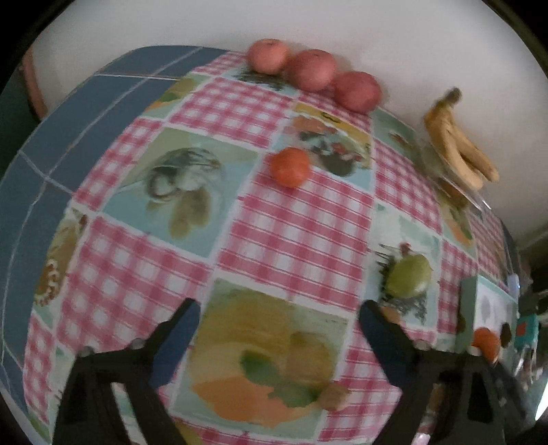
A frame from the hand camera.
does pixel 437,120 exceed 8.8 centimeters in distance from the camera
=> yes
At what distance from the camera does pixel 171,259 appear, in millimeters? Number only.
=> 144
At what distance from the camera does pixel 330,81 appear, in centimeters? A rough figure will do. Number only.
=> 25
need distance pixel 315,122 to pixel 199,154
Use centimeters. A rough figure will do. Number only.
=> 15
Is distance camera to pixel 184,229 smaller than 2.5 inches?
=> no
